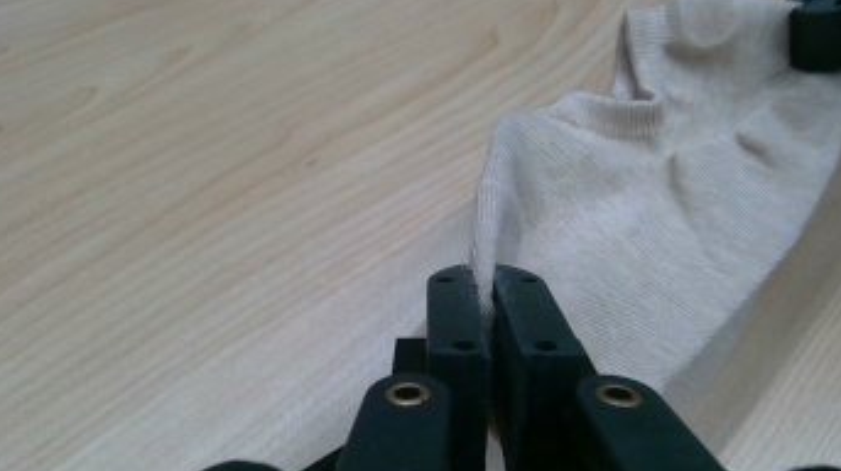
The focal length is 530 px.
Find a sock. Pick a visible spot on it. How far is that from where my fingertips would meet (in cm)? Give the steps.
Where the fingertips would meet: pixel (474, 315), depth ~ 11.4 cm
Sock: pixel (655, 182), depth ~ 14.9 cm
Forward = object depth - fingertip depth = 14.9 - 11.4 = 3.5 cm
Right of the fingertips ~ 5.4 cm
Down from the fingertips ~ -3.5 cm
Distance = sqrt(forward**2 + right**2 + down**2) = sqrt(3.5**2 + 5.4**2 + (-3.5)**2) = 7.3 cm
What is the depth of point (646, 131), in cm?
16.1
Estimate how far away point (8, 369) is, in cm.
17.0
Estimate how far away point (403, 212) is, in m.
0.21
